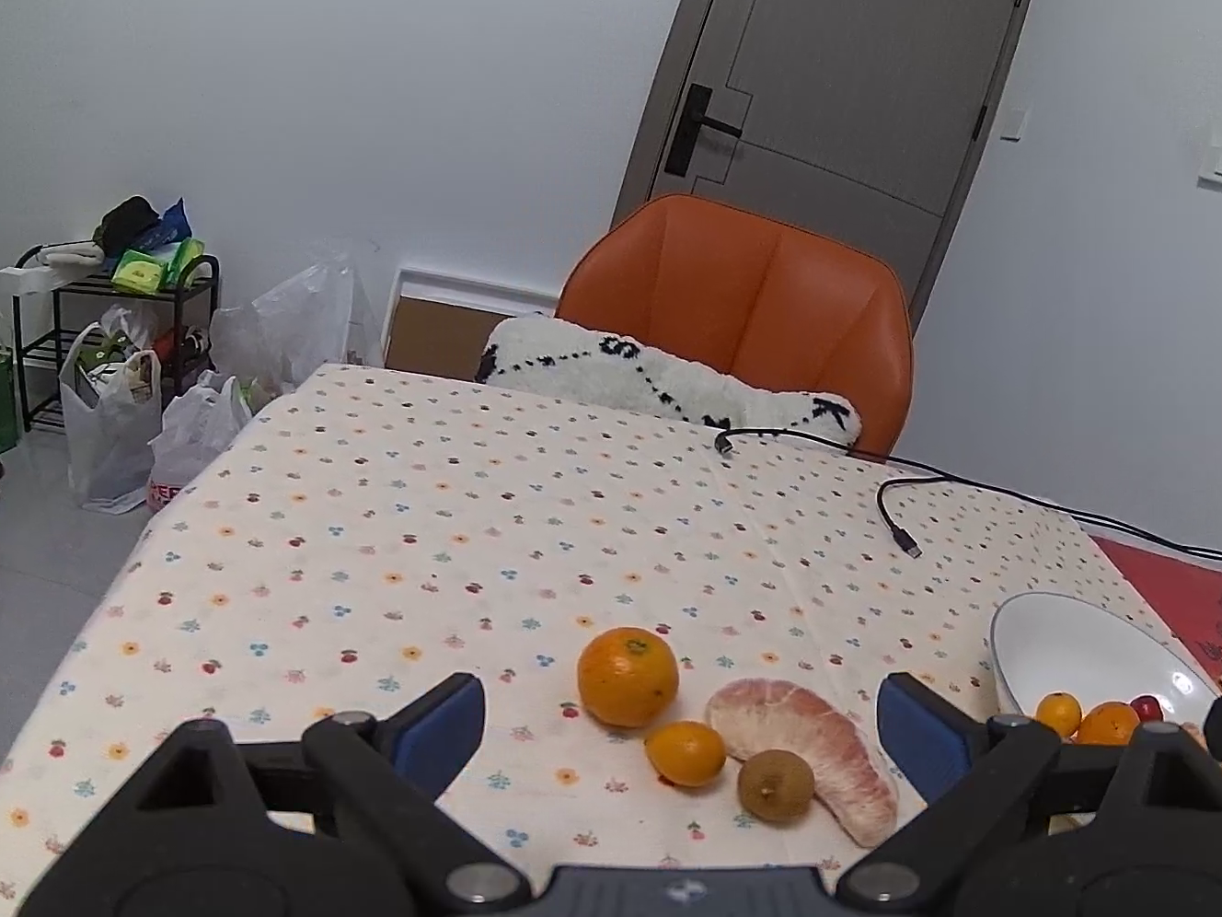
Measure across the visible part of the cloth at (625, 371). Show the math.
Physical size ≈ 47.1 cm
Endpoints: (488, 345), (859, 417)
Size in the image = √((859 − 488)² + (417 − 345)²) = 378 px
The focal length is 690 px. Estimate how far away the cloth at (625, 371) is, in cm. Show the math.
Depth = focal length × physical size ÷ size in the image = 690 × 47.1 ÷ 378 = 86.0 cm
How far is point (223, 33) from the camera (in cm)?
107.5
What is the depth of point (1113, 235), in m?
1.122
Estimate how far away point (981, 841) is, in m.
0.067
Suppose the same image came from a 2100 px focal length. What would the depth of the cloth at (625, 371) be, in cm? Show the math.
Depth = focal length × physical size ÷ size in the image = 2100 × 47.1 ÷ 378 = 261.7 cm
